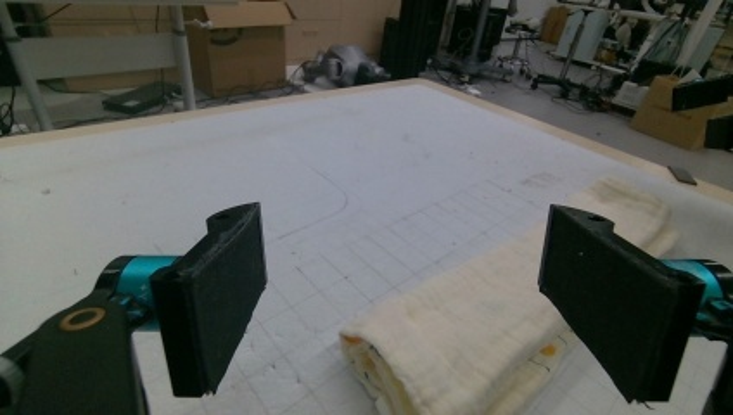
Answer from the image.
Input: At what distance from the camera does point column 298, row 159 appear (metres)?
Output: 0.358 m
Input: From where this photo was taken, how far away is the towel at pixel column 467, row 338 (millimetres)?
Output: 179 mm
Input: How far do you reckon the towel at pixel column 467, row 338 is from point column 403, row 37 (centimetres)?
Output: 278.1 cm
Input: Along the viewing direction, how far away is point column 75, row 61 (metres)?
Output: 1.488 m
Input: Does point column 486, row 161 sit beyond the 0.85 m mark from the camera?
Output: No
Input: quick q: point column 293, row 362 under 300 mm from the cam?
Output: Yes
